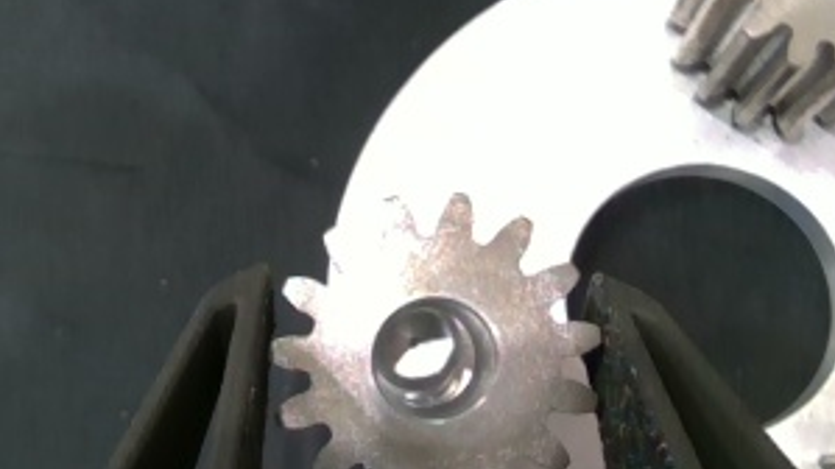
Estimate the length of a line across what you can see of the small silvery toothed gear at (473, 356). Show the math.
Real size ≈ 3.6 cm
Edge pixels: (311, 384), (597, 336)
Apparent size = √((597 - 311)² + (384 - 336)²) = 290 px
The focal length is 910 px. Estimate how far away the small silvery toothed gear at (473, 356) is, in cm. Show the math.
Distance = focal length · real size / apparent size = 910 · 3.6 / 290 = 11.3 cm
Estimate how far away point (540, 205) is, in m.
0.168
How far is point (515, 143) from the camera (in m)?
0.170
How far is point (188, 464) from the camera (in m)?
0.096
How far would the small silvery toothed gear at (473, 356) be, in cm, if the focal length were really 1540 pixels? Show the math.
Distance = focal length · real size / apparent size = 1540 · 3.6 / 290 = 19.1 cm
